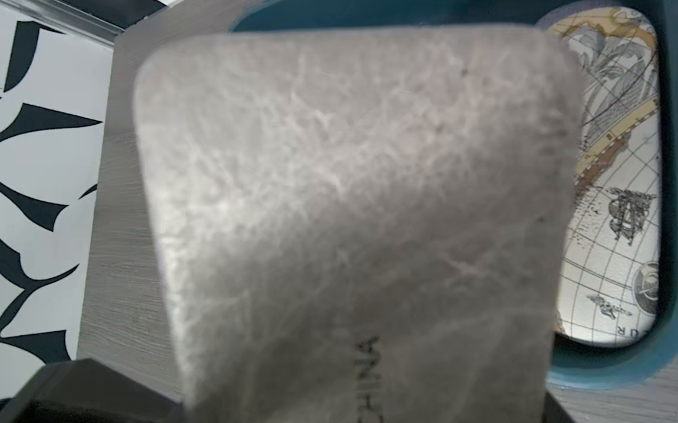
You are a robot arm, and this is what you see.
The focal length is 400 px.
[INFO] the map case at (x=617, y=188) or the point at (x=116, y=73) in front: The map case at (x=617, y=188)
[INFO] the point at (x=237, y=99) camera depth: 53 mm
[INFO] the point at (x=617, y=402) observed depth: 232 mm
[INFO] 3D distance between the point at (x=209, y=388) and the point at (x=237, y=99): 43 mm
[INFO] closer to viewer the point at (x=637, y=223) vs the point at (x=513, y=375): The point at (x=513, y=375)
